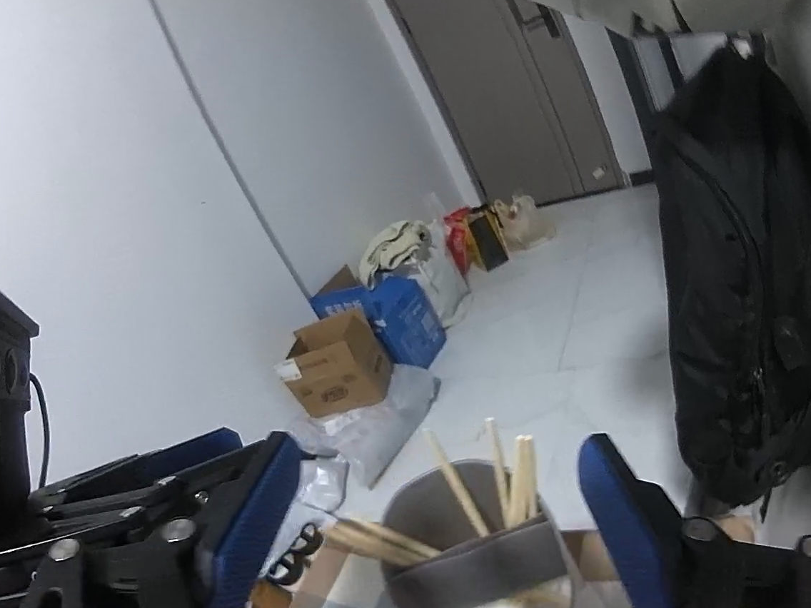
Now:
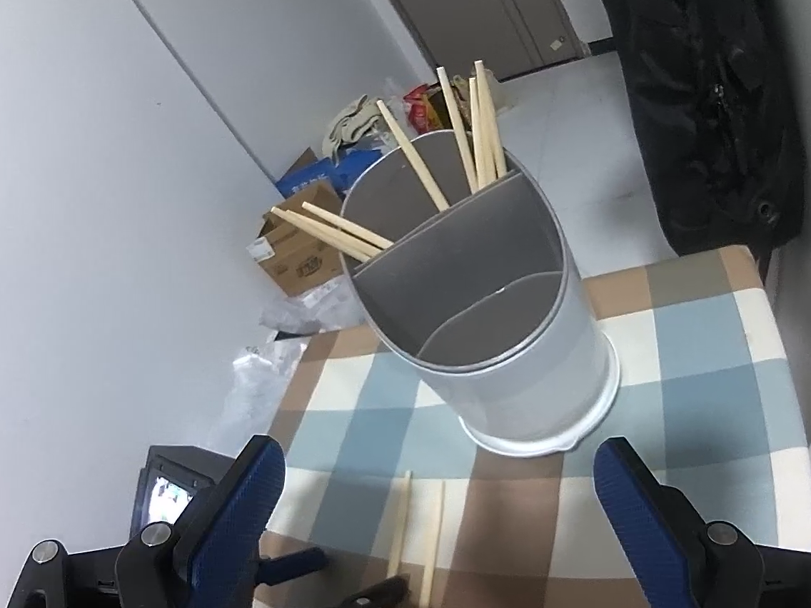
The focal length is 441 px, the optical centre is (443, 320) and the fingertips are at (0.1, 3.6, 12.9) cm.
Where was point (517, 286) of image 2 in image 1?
out of view
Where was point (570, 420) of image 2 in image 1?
out of view
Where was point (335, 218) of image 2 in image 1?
[375, 524]
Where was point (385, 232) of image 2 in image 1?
[419, 537]
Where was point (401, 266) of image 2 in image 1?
[432, 575]
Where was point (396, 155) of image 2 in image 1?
[436, 474]
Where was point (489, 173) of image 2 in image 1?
[521, 507]
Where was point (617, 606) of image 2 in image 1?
out of view
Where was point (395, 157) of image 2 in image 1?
[435, 475]
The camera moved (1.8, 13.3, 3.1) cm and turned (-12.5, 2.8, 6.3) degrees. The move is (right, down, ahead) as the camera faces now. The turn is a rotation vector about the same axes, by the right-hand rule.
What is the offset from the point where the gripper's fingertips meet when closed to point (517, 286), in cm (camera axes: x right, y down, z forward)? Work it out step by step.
In image 1: out of view, so can't triangulate
Estimated depth ≈ 21.3 cm
Right of the camera = (x - centre x) × depth / focal length = (517 - 443) × 21.3 / 441 = 3.6 cm
Down from the camera = (y - centre y) × depth / focal length = (286 - 320) × 21.3 / 441 = -1.6 cm
Offset = (right, down, depth) - fingertips = (3.6, -1.6, 21.3) - (0.1, 3.6, 12.9) = (3.5, -5.2, 8.4) cm
Between the fingers? no
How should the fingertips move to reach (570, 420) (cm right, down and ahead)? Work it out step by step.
In image 1: out of view, so can't triangulate
Estimated depth ≈ 24.4 cm
Right of the camera ≈ 7.4 cm
Down from the camera ≈ 5.8 cm
Offset = (right, down, depth) - fingertips = (7.4, 5.8, 24.4) - (0.1, 3.6, 12.9) = (7.3, 2.2, 11.5) cm
Between the fingers? no
